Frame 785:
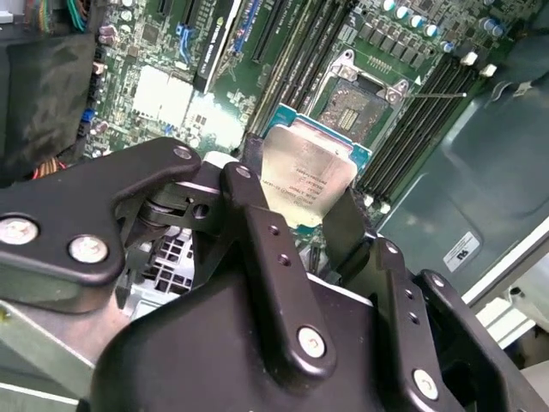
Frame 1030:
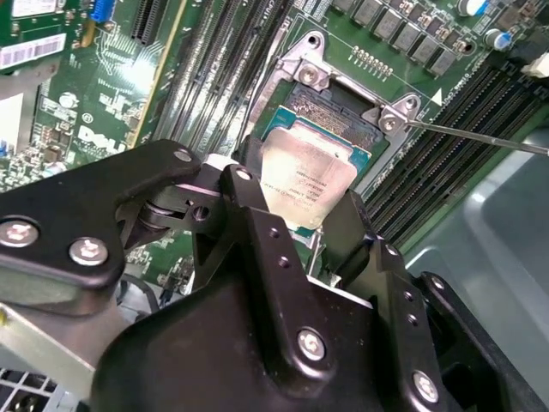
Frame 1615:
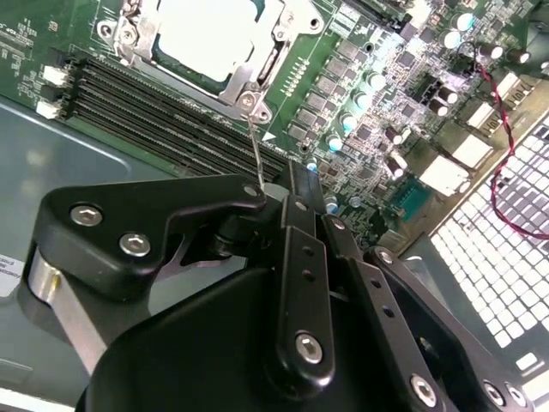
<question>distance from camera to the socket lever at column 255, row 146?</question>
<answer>About 208 millimetres</answer>
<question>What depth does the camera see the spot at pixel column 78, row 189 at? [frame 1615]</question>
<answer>About 78 millimetres</answer>
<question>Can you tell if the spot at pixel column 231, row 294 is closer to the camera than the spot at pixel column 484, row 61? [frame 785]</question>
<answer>Yes</answer>
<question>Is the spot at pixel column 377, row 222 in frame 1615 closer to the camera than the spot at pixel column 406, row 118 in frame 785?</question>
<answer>Yes</answer>
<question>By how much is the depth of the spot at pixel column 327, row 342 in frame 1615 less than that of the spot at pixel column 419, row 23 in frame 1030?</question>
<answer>79 millimetres</answer>
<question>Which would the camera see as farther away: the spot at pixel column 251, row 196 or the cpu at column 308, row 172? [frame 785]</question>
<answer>The cpu at column 308, row 172</answer>
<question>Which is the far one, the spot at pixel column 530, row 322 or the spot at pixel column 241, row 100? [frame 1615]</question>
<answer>The spot at pixel column 241, row 100</answer>
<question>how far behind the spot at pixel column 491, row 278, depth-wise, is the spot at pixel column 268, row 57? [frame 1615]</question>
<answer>About 27 millimetres</answer>
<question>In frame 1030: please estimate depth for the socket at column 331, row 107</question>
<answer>About 166 millimetres</answer>
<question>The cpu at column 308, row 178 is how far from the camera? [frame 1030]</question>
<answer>About 147 millimetres</answer>
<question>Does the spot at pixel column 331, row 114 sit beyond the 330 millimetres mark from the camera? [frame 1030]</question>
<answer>No</answer>
